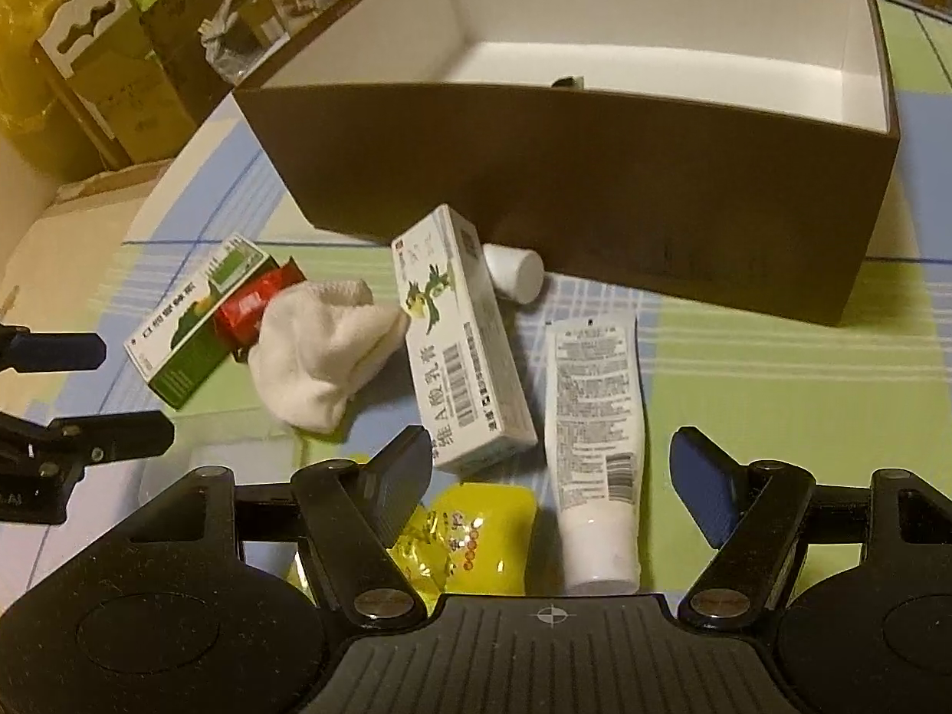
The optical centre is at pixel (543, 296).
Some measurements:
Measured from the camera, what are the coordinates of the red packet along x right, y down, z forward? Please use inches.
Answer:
(-6.5, 0.1, 11.4)
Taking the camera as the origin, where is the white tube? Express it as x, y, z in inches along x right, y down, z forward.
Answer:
(0.7, 2.4, 8.9)
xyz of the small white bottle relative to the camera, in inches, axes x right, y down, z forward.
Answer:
(-0.7, -0.6, 11.1)
